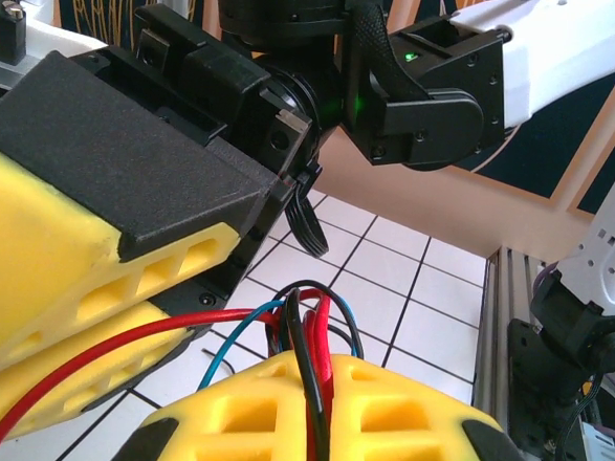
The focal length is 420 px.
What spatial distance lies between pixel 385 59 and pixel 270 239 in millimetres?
453

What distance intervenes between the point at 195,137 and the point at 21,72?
6.8cm

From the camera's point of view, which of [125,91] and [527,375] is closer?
[125,91]

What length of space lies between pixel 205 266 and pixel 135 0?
2.595 feet

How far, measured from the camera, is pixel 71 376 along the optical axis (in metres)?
0.107

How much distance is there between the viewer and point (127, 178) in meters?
0.080

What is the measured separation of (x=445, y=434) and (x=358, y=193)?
0.766 m

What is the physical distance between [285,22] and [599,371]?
44.2cm

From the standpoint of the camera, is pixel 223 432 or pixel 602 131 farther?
pixel 602 131

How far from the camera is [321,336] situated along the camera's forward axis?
0.089m

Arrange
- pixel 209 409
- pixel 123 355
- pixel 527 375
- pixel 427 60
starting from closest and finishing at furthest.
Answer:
pixel 209 409 → pixel 123 355 → pixel 427 60 → pixel 527 375

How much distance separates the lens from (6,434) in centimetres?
9.5

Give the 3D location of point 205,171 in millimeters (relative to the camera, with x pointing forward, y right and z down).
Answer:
(92, -22, -13)

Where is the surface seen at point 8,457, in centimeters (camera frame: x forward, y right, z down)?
(31.1, -22.3, 16.9)

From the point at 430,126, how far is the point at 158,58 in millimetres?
120

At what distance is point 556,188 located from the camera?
0.674 meters

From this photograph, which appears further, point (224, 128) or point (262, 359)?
point (262, 359)

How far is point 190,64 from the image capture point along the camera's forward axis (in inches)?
4.47

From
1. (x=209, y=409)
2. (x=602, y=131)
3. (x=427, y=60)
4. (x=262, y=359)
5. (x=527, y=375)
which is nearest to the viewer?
(x=209, y=409)

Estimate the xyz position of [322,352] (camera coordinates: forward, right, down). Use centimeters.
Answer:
(8.4, 0.3, 2.5)

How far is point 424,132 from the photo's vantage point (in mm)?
191

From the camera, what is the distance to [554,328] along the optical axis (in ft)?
1.382

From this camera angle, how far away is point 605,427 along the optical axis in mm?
447
